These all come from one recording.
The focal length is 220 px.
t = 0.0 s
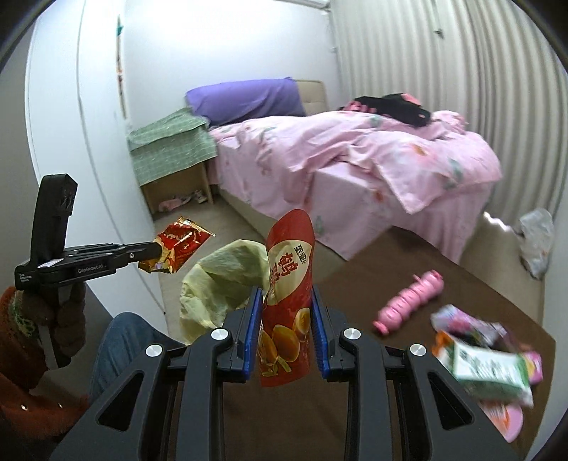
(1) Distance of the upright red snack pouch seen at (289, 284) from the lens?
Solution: 9.6 centimetres
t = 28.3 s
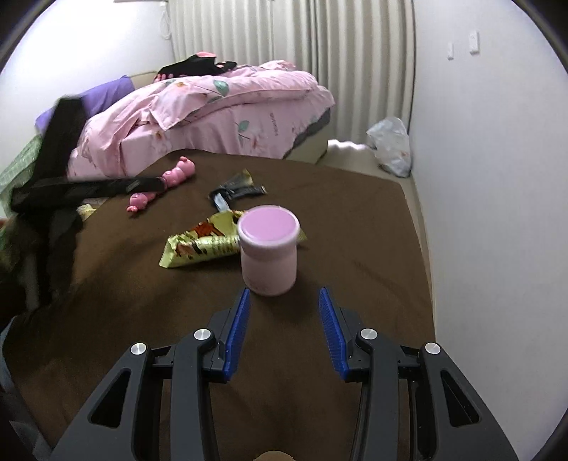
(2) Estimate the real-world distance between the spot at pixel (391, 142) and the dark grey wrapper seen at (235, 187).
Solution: 151.7 centimetres
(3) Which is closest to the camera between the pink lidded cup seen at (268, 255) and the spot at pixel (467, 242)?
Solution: the pink lidded cup seen at (268, 255)
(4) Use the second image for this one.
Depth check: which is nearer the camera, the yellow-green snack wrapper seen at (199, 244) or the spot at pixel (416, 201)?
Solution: the yellow-green snack wrapper seen at (199, 244)
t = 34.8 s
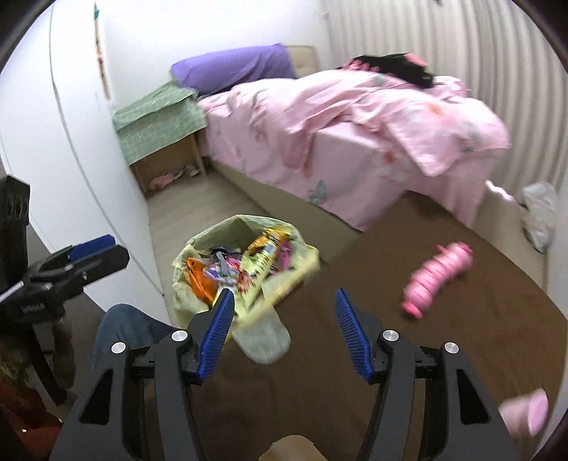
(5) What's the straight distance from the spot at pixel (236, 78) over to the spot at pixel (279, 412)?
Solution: 215.6 centimetres
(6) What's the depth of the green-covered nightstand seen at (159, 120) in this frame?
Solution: 126.0 centimetres
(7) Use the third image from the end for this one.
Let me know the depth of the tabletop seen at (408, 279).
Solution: 32.9 centimetres
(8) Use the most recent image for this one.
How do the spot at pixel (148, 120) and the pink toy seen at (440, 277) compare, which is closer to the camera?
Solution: the pink toy seen at (440, 277)
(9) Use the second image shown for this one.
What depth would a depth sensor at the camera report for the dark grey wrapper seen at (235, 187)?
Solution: 31.3 centimetres
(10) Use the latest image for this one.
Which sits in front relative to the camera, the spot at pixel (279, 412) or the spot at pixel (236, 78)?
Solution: the spot at pixel (279, 412)
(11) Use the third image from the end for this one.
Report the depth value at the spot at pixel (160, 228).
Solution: 163.7 centimetres
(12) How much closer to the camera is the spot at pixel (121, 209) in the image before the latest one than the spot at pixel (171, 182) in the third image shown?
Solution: 150.1 centimetres
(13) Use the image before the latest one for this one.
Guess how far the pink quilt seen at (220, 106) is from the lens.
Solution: 47.9 centimetres
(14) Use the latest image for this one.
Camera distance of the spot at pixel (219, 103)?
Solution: 129.8 centimetres
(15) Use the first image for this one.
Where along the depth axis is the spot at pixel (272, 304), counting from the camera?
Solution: 9.8 centimetres
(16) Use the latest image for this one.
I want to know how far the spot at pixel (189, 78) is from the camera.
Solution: 135.2 centimetres
